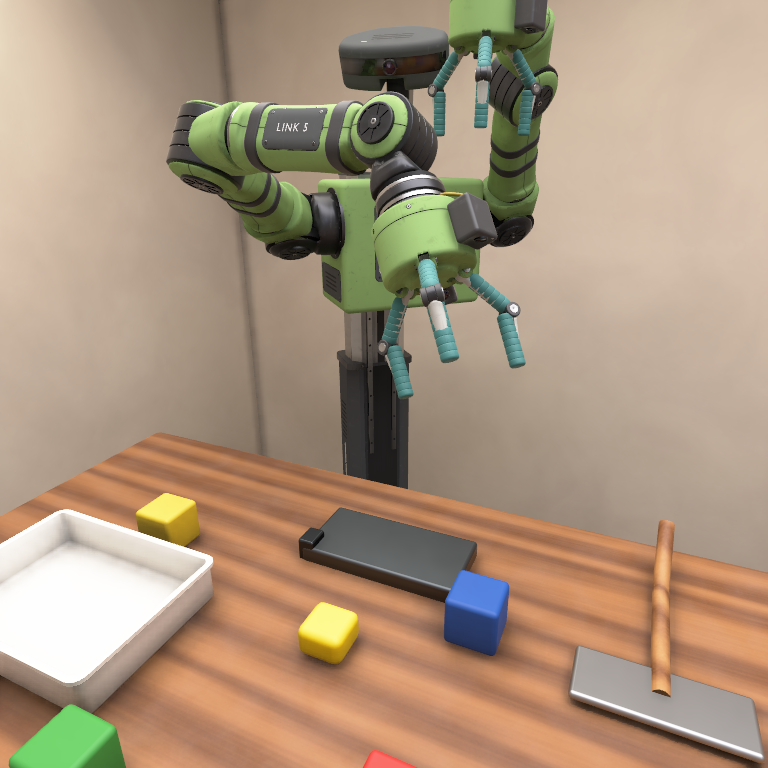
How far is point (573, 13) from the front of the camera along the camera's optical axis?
1.338m

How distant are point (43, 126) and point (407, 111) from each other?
3.803ft

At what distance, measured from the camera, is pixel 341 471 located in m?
2.099

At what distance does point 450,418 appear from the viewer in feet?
6.021

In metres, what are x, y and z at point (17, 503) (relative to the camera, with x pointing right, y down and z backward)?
(-0.865, 0.282, -1.340)

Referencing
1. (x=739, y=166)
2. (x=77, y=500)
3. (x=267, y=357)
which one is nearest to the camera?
(x=77, y=500)

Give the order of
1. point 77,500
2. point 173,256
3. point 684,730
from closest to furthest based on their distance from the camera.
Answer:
point 684,730 → point 77,500 → point 173,256

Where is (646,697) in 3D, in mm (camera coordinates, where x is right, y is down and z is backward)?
(214, 255, -463)

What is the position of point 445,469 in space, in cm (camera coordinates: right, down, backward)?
(20.7, 28.7, -190.8)

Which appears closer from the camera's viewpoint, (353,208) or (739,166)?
(353,208)

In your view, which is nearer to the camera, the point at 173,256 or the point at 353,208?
the point at 353,208

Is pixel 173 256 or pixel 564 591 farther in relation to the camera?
pixel 173 256

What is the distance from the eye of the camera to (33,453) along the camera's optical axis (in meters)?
1.359

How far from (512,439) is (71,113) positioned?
1455 millimetres

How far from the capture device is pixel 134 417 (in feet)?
5.332

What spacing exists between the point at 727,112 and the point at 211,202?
1.410 metres

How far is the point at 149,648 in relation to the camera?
20.18 inches

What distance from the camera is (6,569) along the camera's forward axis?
0.607m

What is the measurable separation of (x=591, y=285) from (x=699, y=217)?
11.42 inches

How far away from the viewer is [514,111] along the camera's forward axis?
2.694 ft

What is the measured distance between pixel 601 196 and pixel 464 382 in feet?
2.131

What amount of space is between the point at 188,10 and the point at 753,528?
6.979 ft

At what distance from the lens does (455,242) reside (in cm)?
45.6
